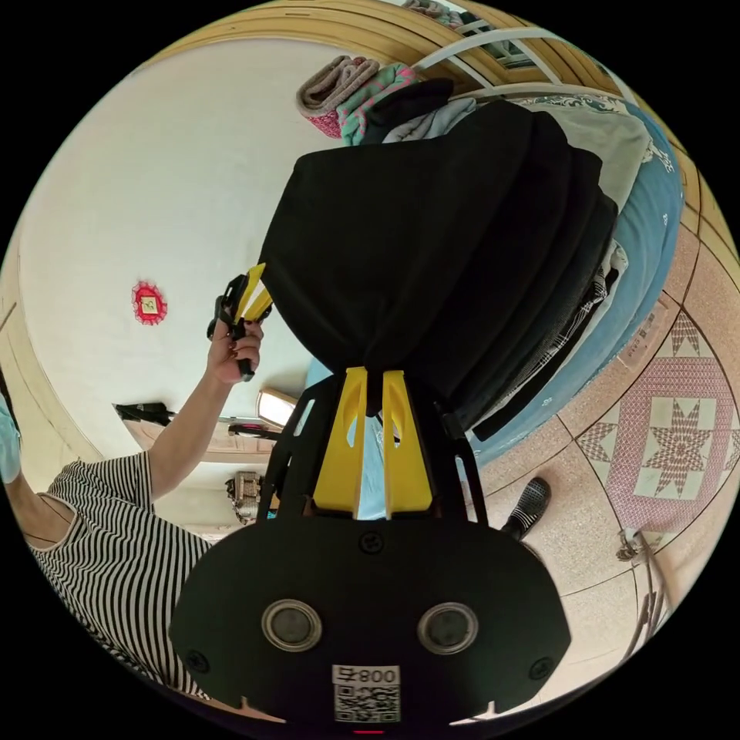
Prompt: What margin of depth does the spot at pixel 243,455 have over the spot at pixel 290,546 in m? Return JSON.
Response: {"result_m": 2.232}

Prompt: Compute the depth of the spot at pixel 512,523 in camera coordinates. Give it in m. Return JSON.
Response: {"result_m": 0.710}

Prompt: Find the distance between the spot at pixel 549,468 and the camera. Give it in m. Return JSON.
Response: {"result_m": 0.696}

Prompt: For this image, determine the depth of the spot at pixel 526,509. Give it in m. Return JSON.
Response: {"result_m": 0.706}

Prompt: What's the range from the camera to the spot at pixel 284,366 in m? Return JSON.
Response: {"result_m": 1.436}

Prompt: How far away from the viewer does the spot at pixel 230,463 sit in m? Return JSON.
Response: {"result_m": 2.333}

